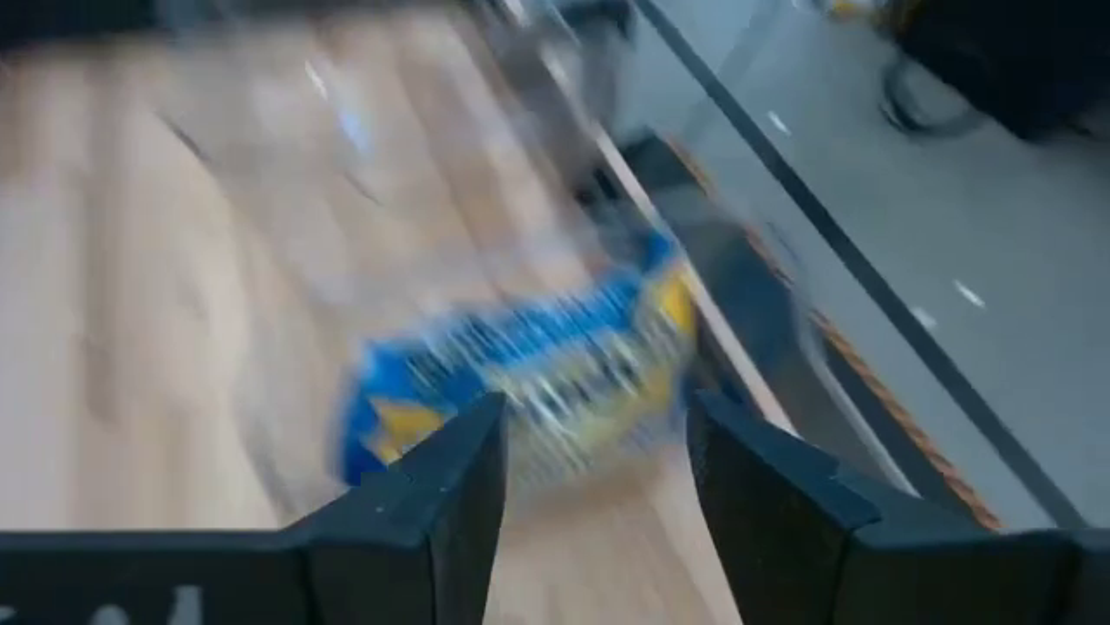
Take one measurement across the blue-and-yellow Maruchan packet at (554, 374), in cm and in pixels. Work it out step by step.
Actual size: about 11.4 cm
Opposite edges: (340, 457), (695, 320)
Apparent size = sqrt((695 - 340)^2 + (457 - 320)^2) = 381 px
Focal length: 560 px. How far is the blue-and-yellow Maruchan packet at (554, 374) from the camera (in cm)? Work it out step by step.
Distance from the camera = focal length * actual size / apparent size = 560 * 11.4 / 381 = 16.8 cm
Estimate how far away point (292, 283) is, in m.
0.281
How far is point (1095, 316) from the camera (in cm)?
139.1
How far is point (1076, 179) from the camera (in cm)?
162.9
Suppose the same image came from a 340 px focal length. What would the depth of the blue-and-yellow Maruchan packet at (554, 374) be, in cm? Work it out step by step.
Distance from the camera = focal length * actual size / apparent size = 340 * 11.4 / 381 = 10.2 cm
